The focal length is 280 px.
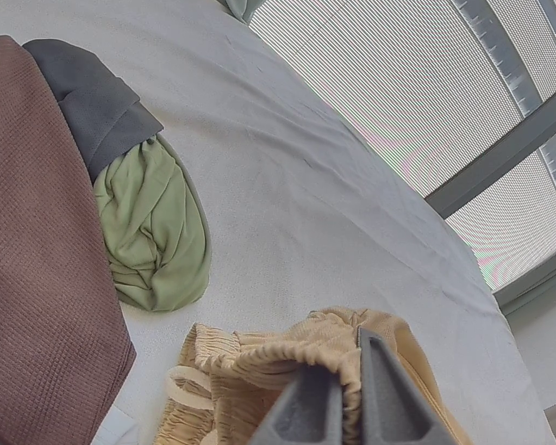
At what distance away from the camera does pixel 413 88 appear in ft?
3.406

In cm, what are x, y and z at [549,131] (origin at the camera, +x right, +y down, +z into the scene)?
(129.9, -41.8, 90.7)

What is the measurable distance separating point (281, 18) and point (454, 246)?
120.3cm

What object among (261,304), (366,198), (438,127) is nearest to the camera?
(261,304)

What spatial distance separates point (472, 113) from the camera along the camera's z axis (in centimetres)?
107.0

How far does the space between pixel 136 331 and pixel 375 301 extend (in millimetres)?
334

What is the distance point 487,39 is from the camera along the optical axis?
2.725ft

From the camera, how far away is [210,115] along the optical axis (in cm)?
38.9

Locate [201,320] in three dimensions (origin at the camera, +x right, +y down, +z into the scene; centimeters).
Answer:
(-6.4, 8.0, 23.0)

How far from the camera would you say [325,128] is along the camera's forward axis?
0.781m

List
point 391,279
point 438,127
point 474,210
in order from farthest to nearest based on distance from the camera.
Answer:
1. point 474,210
2. point 438,127
3. point 391,279

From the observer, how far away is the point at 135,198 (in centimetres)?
21.2

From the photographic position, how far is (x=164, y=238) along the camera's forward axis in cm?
21.3

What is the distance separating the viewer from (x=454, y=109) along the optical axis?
1.071 meters

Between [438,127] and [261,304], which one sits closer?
[261,304]

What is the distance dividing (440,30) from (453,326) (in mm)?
1107

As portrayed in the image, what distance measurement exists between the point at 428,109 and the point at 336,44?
51.9 centimetres

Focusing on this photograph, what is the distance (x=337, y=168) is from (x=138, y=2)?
1.788 feet

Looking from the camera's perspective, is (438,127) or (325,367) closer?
(325,367)

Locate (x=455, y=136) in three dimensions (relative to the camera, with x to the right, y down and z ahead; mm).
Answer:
(863, -419, 1160)

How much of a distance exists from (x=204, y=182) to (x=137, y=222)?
0.126 meters

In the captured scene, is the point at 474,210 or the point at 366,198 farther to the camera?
the point at 474,210

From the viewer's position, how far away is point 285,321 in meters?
0.283
